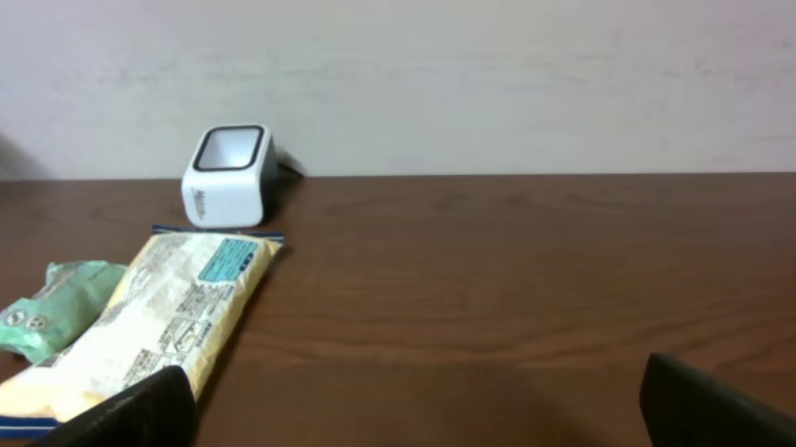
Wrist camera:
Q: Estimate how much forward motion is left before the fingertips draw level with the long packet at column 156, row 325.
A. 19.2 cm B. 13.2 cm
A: A.
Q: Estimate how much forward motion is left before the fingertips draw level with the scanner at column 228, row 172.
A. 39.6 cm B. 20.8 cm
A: A.
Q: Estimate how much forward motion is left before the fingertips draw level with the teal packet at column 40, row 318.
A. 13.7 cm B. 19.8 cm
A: B.
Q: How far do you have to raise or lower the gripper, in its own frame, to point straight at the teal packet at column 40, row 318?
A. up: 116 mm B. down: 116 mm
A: B.
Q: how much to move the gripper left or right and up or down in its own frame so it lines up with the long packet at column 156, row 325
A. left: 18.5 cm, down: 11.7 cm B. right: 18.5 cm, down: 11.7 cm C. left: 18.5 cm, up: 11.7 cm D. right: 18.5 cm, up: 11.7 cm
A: A.
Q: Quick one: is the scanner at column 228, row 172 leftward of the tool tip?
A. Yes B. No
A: A.
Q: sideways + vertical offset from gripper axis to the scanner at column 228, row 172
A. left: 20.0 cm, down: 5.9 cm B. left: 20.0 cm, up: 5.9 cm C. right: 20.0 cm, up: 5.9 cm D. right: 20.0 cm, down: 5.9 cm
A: A.
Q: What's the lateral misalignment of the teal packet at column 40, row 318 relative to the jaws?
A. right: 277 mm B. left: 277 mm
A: B.
